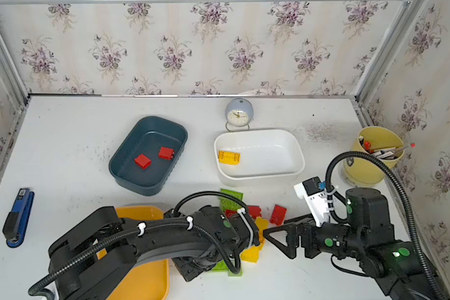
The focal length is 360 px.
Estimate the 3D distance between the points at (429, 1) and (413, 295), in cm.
83.0
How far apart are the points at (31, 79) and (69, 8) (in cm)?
30.1
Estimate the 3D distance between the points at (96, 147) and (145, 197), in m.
0.237
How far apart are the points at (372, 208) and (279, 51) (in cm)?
70.2
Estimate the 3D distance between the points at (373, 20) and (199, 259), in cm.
87.9
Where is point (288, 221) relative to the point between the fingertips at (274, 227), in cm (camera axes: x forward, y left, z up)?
2.8, -3.8, 0.7
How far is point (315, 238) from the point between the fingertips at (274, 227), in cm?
10.4
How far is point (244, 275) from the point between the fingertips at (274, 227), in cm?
17.1
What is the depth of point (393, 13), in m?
1.064
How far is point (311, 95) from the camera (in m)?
1.287
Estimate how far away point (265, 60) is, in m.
1.201
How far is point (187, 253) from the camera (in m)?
0.583
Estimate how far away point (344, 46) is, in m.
1.158
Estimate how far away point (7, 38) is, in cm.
113.1
